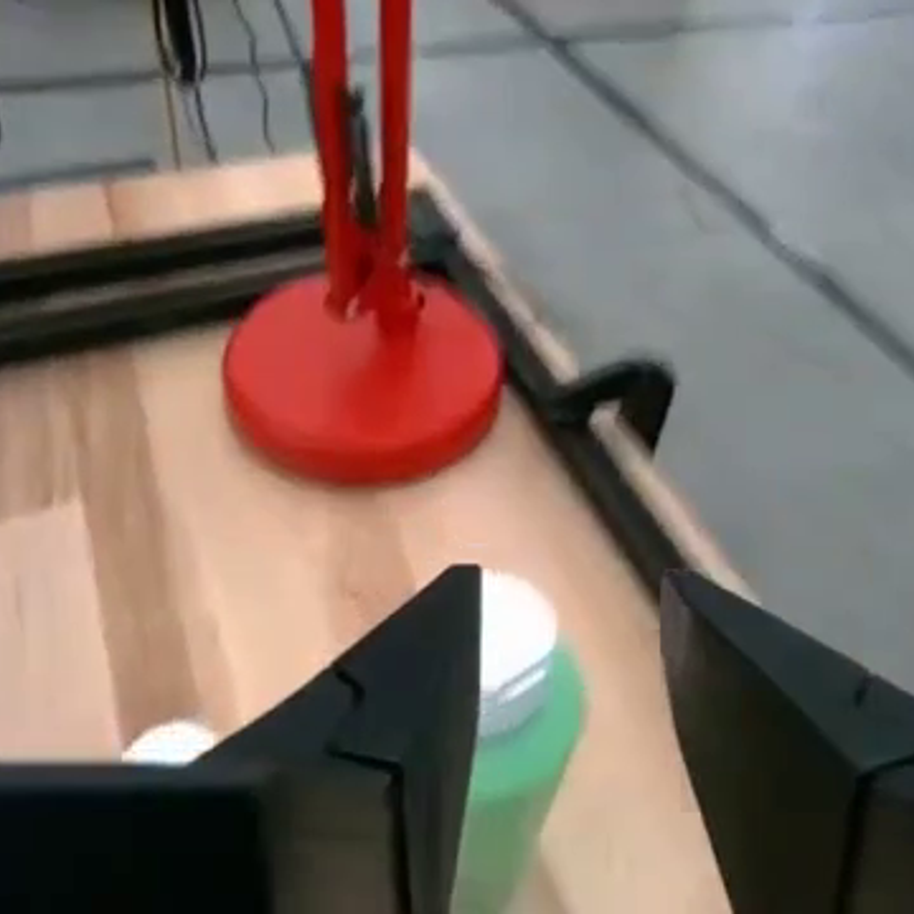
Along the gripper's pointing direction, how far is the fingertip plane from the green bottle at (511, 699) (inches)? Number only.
2
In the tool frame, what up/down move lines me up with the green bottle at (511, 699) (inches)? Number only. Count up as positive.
-2
